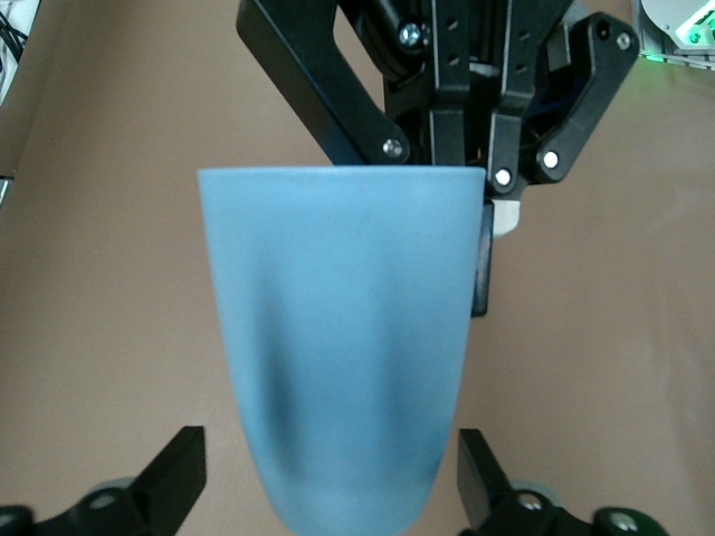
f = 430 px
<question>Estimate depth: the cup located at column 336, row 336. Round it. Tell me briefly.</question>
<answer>Looks like 10 centimeters.</answer>
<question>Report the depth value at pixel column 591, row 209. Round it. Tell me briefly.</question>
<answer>It's roughly 64 centimeters from the lens.</answer>
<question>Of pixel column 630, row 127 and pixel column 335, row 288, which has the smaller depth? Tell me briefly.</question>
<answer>Pixel column 335, row 288, it seems.</answer>
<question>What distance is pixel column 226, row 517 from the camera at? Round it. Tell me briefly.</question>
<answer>Close to 48 centimeters.</answer>
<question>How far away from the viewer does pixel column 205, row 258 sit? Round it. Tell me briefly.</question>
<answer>Looks like 55 centimeters.</answer>
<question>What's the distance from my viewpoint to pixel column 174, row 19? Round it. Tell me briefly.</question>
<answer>64 centimeters or so.</answer>
